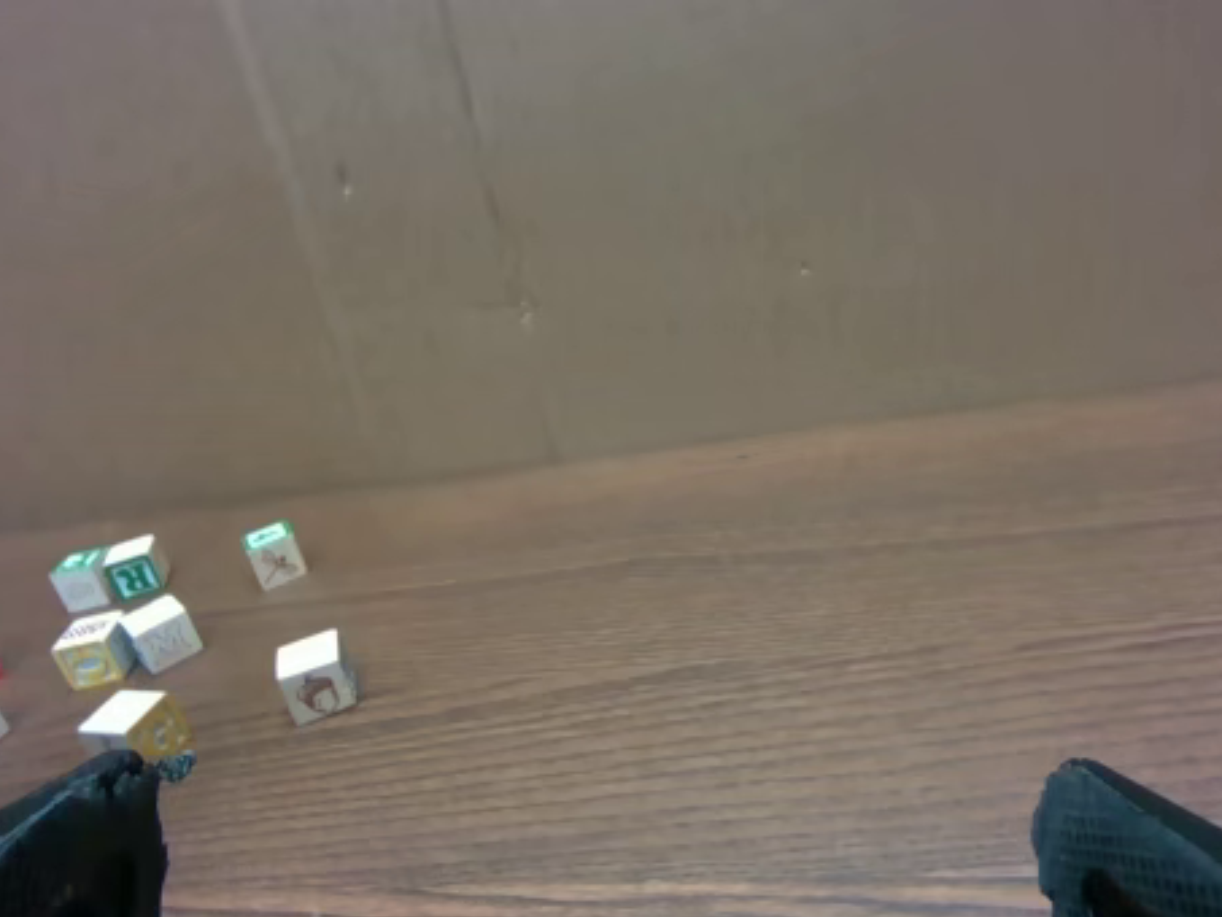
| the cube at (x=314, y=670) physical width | 0.034 m. |
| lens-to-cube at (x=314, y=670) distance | 0.417 m. |
